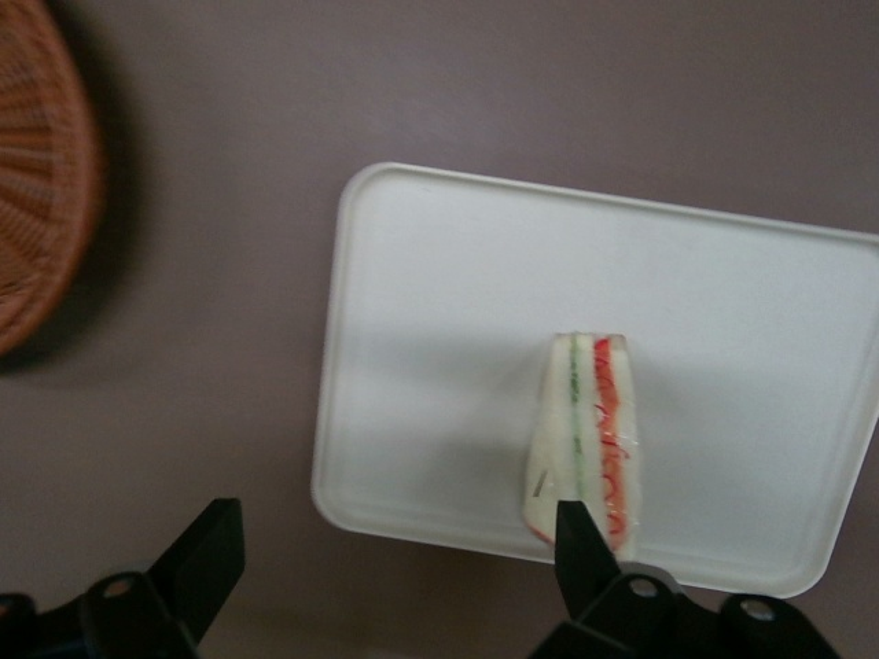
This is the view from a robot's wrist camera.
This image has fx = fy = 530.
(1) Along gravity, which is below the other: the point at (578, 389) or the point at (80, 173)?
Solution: the point at (578, 389)
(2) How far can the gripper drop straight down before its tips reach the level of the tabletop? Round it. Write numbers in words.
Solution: twenty-two centimetres
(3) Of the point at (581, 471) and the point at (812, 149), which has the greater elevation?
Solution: the point at (581, 471)
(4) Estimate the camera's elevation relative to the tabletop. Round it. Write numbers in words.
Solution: thirty-six centimetres
